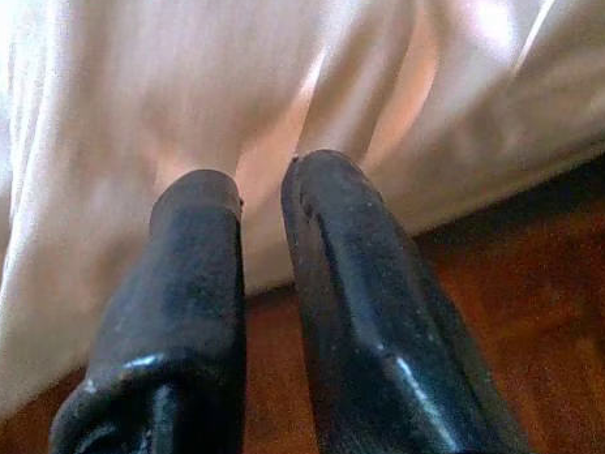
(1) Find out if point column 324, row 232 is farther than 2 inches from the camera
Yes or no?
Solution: Yes.
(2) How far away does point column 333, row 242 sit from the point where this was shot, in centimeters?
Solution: That's 7.1 centimeters.
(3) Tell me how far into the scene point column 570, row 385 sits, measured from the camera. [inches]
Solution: Approximately 28.8 inches.
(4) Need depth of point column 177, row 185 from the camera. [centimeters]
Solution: Depth: 8.8 centimeters.
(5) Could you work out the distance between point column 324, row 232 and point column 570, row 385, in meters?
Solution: 0.776 meters or so.
